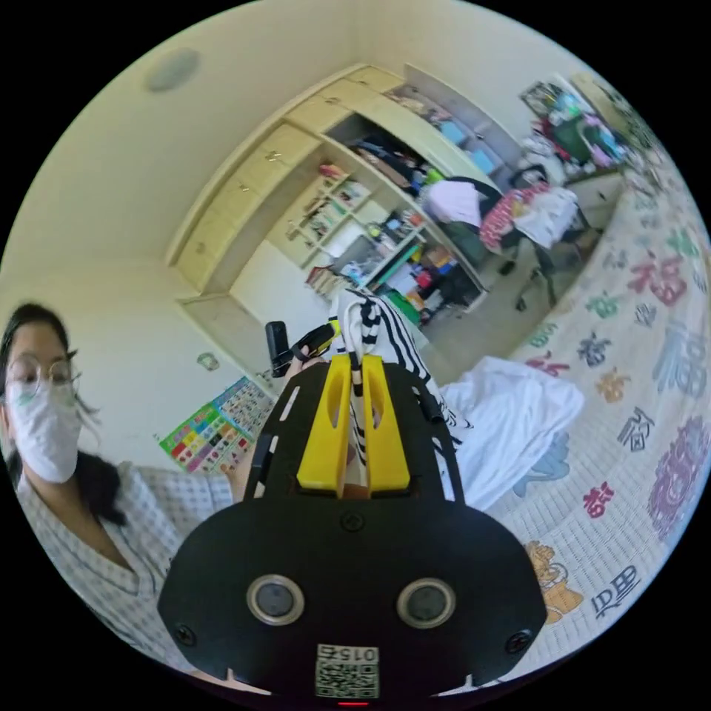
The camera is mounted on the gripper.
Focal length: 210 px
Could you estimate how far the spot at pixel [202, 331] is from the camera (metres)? It's about 1.582 m away.
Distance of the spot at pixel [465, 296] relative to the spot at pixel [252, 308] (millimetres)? ~2477 mm
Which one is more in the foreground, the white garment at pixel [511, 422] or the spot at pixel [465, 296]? The white garment at pixel [511, 422] is nearer.
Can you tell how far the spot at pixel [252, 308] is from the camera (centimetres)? Maybe 247.2 cm.
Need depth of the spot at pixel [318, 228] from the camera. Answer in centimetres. 202.1 cm.
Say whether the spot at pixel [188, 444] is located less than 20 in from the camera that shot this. no
